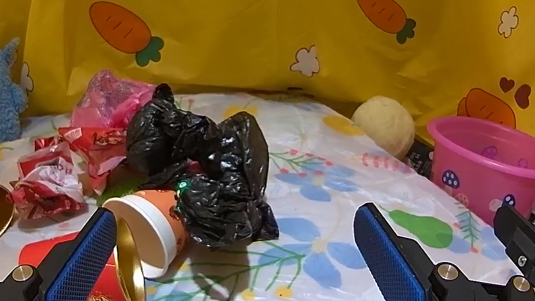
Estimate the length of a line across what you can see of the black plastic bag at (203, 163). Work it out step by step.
Actual span ≈ 12.3 cm
Endpoints: (143, 171), (268, 155)
Span in the image = sqrt((268 - 143)^2 + (171 - 155)^2) = 126 px
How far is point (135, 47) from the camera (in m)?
0.568
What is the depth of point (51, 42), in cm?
42.9
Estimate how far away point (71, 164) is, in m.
0.284
